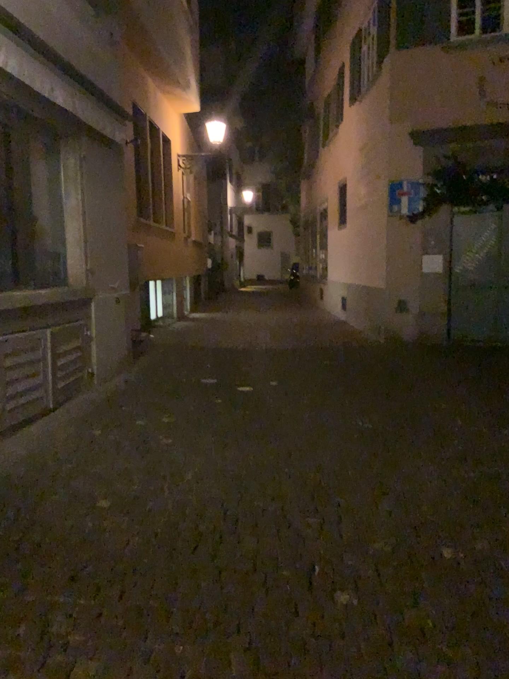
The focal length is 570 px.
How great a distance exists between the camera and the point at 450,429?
4.82 meters

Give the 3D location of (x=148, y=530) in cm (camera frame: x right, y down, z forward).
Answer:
(-55, 104, 297)

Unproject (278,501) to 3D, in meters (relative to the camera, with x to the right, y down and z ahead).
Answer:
(0.15, 1.01, 3.39)

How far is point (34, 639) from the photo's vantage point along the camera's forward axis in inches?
84.2

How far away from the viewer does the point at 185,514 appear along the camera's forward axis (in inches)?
125

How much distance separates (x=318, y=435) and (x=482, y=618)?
2.35 meters

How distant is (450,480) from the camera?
12.5ft

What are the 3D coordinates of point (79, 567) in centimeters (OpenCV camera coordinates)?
(-80, 108, 261)

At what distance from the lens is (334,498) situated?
3.46 m

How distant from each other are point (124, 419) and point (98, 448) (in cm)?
74

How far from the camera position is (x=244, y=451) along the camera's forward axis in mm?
4223

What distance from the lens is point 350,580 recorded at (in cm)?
259

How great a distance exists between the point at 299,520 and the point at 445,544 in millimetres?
775

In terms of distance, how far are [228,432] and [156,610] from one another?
7.67ft

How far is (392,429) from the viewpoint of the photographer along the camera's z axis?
15.8 ft

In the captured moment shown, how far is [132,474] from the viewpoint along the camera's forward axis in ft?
12.1

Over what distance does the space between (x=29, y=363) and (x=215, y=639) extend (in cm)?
330

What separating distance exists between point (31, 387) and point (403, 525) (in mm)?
3219
